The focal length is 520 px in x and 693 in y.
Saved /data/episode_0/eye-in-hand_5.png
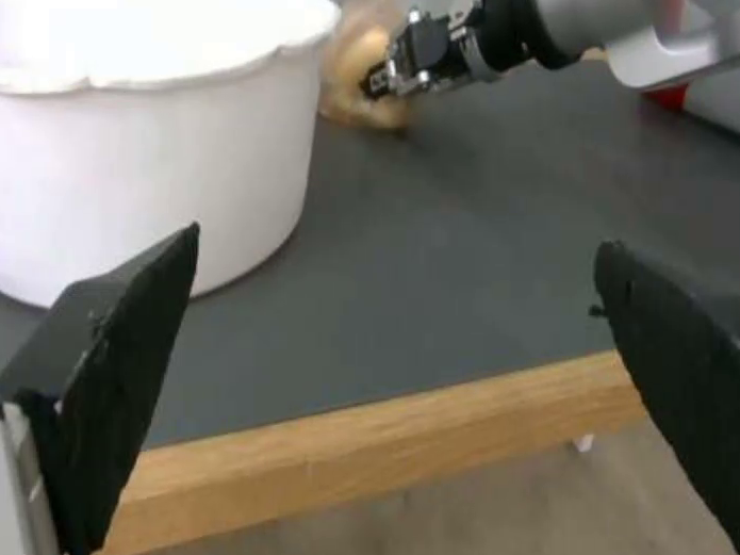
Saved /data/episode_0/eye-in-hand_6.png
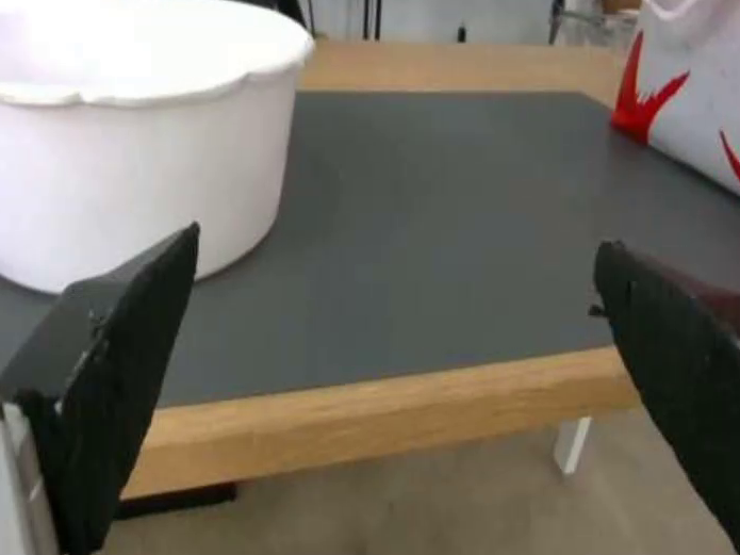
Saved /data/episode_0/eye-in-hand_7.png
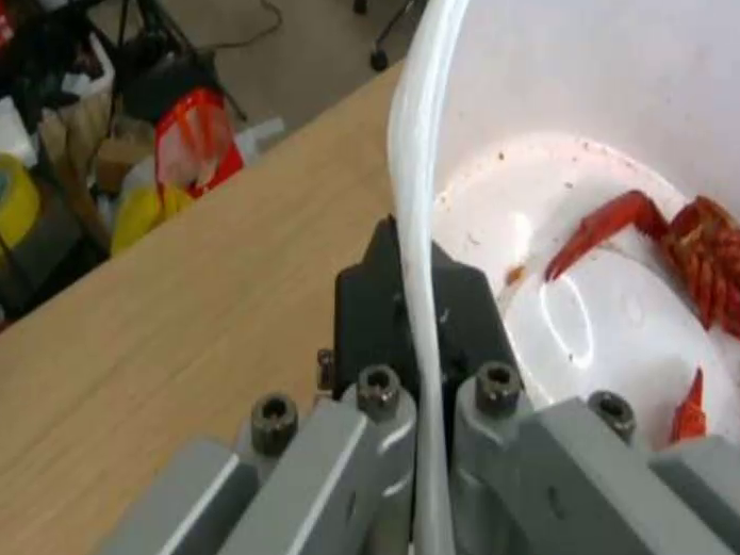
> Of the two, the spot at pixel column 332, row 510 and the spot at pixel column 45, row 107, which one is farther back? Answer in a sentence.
From the camera's viewpoint, the farther of the spot at pixel column 332, row 510 and the spot at pixel column 45, row 107 is the spot at pixel column 45, row 107.
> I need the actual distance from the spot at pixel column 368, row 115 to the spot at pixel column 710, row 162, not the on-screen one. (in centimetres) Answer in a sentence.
The spot at pixel column 368, row 115 and the spot at pixel column 710, row 162 are 48.8 centimetres apart.
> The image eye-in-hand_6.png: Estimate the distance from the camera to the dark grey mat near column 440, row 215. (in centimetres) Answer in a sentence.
The distance from the camera to the dark grey mat near column 440, row 215 comes out to 40.2 centimetres.
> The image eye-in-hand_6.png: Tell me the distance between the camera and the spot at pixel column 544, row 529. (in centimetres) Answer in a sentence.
The estimated depth of the spot at pixel column 544, row 529 from the camera is 127.0 centimetres.
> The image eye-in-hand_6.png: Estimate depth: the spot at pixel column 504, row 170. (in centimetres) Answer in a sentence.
The camera sees the spot at pixel column 504, row 170 at a depth of 48.3 centimetres.
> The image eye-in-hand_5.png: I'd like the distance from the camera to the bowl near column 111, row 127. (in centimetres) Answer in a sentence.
The camera is separated from the bowl near column 111, row 127 by 18.8 centimetres.
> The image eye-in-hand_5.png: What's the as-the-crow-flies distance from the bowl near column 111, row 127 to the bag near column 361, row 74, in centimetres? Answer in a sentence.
The estimated distance from the bag near column 361, row 74 to the bowl near column 111, row 127 is 25.9 centimetres.
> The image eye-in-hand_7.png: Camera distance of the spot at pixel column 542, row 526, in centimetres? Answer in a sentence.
The spot at pixel column 542, row 526 appears at a camera distance of 8.8 centimetres.
